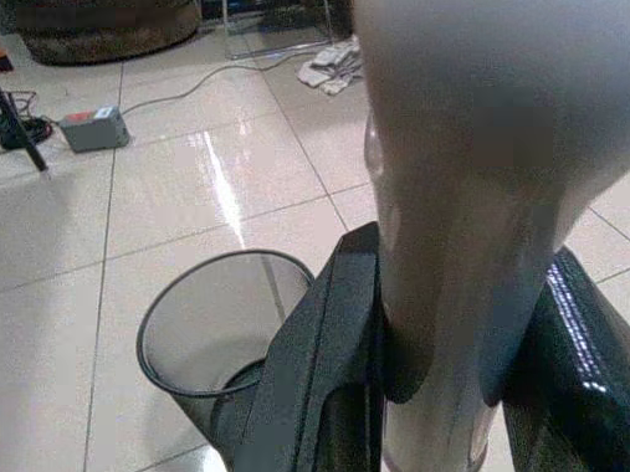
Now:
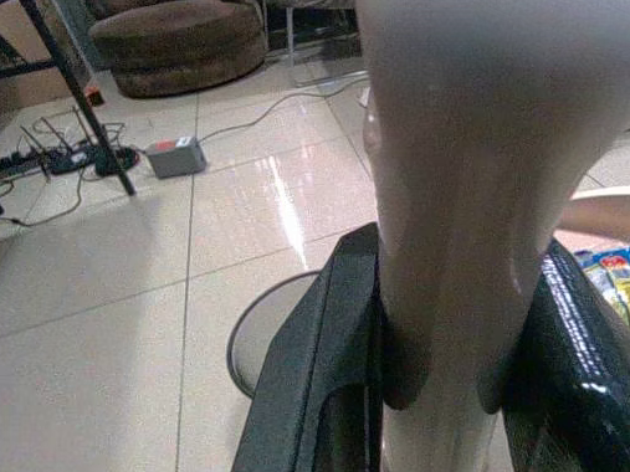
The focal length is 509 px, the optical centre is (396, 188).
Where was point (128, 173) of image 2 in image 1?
[39, 146]
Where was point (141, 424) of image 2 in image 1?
[47, 418]
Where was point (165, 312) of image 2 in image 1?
[80, 296]
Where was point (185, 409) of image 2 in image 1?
[100, 400]
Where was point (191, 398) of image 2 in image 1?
[107, 387]
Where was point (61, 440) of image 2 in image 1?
out of view
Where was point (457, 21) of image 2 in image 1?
moved
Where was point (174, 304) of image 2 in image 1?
[90, 288]
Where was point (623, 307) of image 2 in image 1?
hidden
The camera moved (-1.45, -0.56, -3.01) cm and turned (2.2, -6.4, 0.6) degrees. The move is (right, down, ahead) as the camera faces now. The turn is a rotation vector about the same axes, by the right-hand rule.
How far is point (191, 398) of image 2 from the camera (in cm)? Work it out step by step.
Match in image 1: (107, 387)
Lens distortion: small
Without the rotation = (107, 387) rotated by (-2.2, 6.4, -0.6) degrees = (176, 401)
Disparity in x = 176 - 191 = -15 px
Pixels from centre = 176 - 396 = -220 px
Depth = (focal length × move right - pixels from centre × move ahead) / disparity = (509 × (-1.45) - (-220) × (-3.01)) / (-15) = (-738.05 - 662.2) / (-15) = -1400.25 / (-15) = 93.3 cm
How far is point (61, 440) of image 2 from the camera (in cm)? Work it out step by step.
Match in image 1: out of view, so can't triangulate
Depth ≈ 89.4 cm
